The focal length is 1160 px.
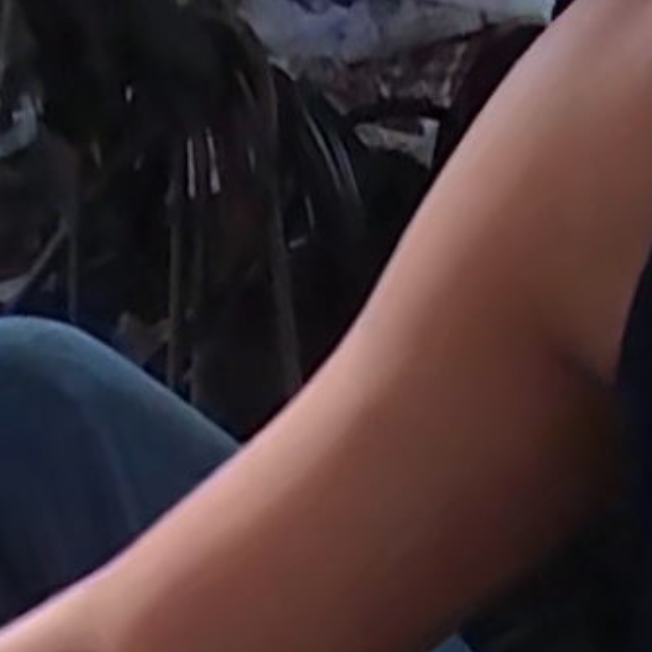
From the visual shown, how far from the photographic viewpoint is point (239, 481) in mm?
336

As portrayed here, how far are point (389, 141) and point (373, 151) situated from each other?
1.06 inches

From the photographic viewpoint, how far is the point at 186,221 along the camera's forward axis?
82.2cm

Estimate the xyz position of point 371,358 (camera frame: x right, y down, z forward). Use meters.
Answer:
(0.012, 0.009, 0.313)

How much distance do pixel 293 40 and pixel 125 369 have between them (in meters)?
0.824

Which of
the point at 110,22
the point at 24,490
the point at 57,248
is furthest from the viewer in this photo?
the point at 57,248

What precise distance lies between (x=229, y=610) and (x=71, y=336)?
18.8 cm

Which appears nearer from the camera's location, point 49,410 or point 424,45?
point 49,410

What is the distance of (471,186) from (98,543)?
0.232 m

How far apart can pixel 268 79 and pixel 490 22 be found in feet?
1.259

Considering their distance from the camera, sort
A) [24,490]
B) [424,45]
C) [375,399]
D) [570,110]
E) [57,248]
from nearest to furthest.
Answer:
[570,110] → [375,399] → [24,490] → [57,248] → [424,45]

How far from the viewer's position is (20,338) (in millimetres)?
474

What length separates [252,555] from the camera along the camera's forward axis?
327mm

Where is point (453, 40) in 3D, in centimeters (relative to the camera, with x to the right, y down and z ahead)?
(12.8, -28.6, 117.2)

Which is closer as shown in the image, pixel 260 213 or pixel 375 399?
pixel 375 399

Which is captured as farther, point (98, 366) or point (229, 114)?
point (229, 114)

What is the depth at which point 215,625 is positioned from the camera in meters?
0.335

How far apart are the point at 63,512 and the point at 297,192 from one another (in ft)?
1.354

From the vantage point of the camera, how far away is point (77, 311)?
1044 millimetres

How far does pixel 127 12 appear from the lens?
0.769 metres

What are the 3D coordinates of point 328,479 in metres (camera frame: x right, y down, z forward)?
(0.001, 0.042, 0.318)

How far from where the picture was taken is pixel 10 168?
42.99 inches

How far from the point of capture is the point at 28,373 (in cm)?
45.9
